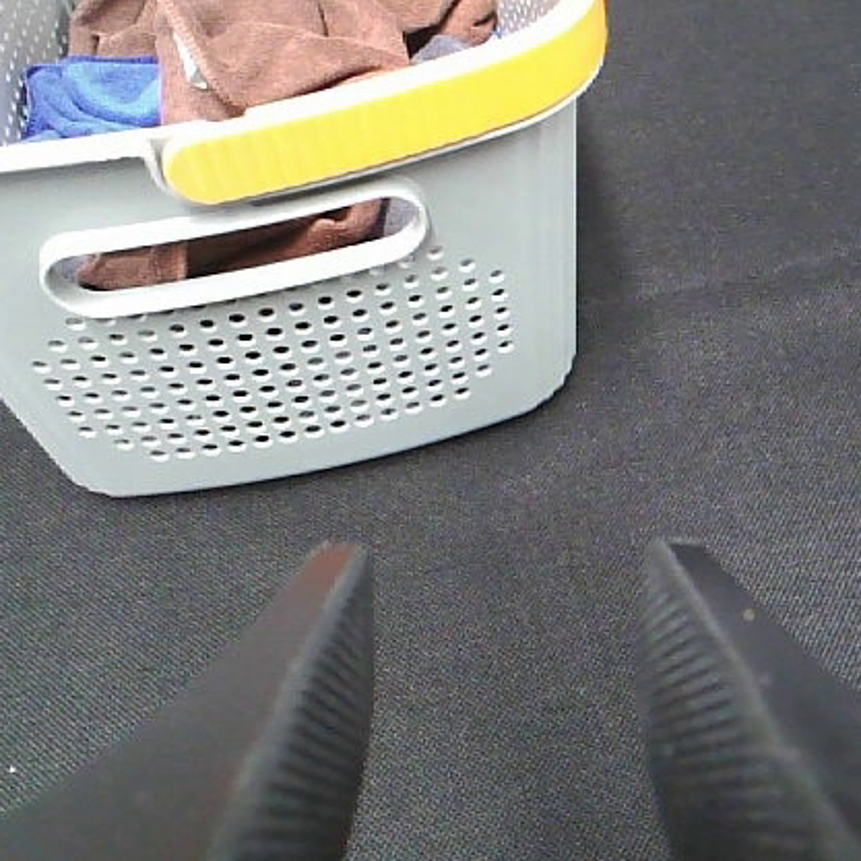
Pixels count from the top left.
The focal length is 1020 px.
In this view, are the fingertips located to the left of the grey basket at (300, 364)? (yes/no)
no

Given the blue cloth at (87, 96), is the grey basket at (300, 364) left or right of it in the image?
right

Which direction on screen, down or up, brings the grey basket at (300, 364) to the blue cloth at (87, 96)?
up

which way from the towel at (267, 13) is the gripper in the image, left or right?
right

